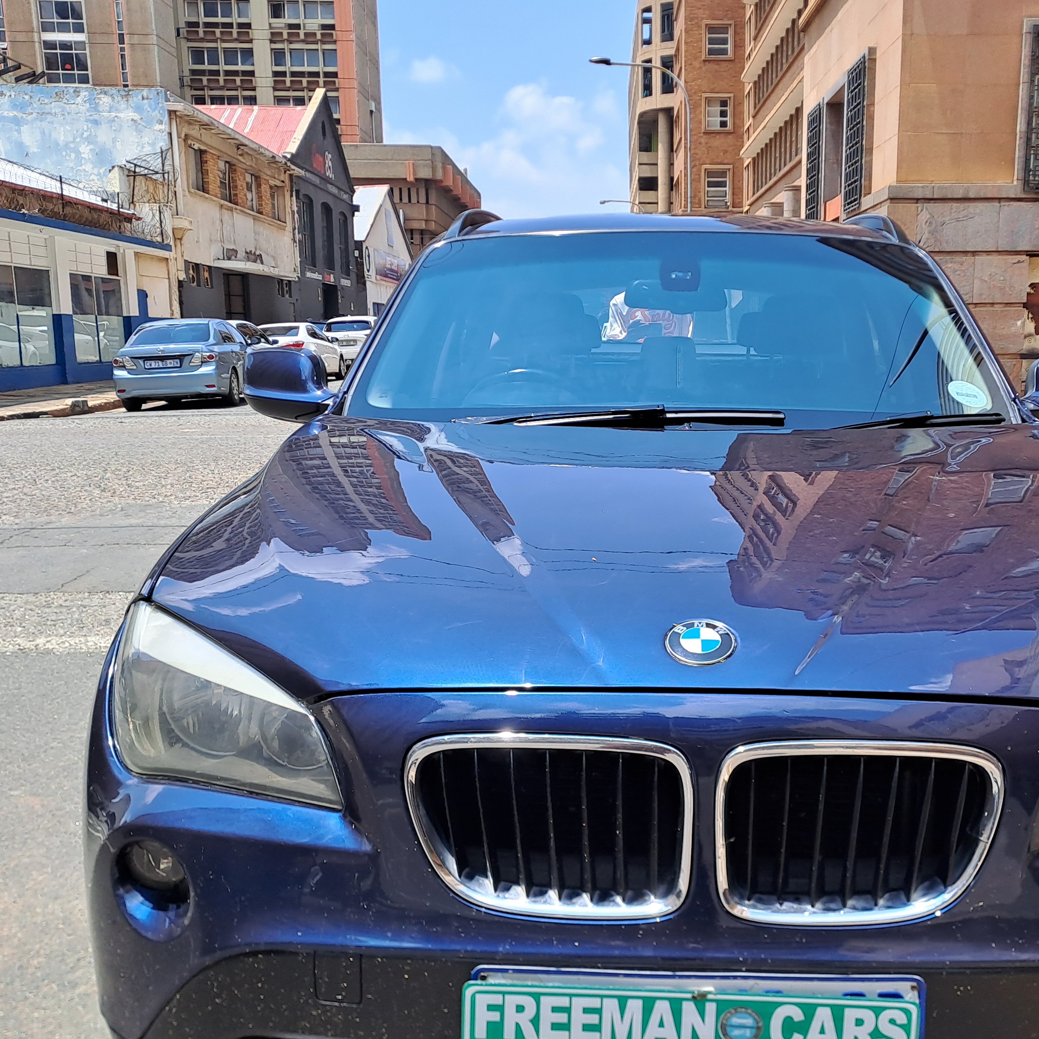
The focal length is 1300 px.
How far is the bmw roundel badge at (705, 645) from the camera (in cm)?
151.0
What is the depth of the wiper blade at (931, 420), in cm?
274.0
